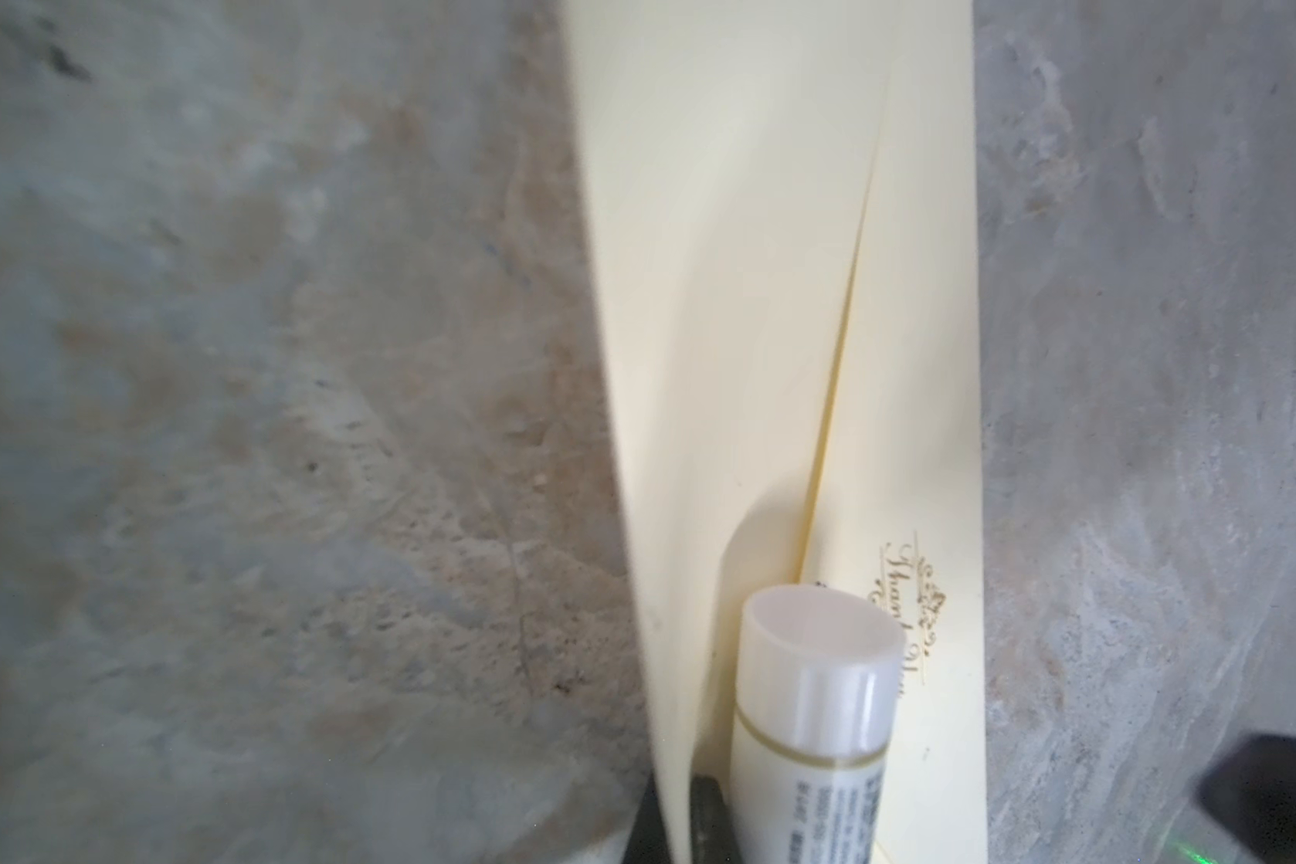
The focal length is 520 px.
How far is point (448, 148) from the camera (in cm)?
6.5
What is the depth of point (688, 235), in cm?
7.9
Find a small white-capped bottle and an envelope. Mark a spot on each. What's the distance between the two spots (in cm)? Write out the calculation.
Small white-capped bottle: at (819, 642), depth ≈ 7.8 cm
Envelope: at (773, 123), depth ≈ 8.1 cm
Offset in the image plane ≈ 7.5 cm
Depth offset = 8.1 - 7.8 = 0.3 cm
Straight-line distance = sqrt(offset in the image plane^2 + depth offset^2) = sqrt(7.5^2 + 0.3^2) = 7.5 cm
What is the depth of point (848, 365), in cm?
9.6
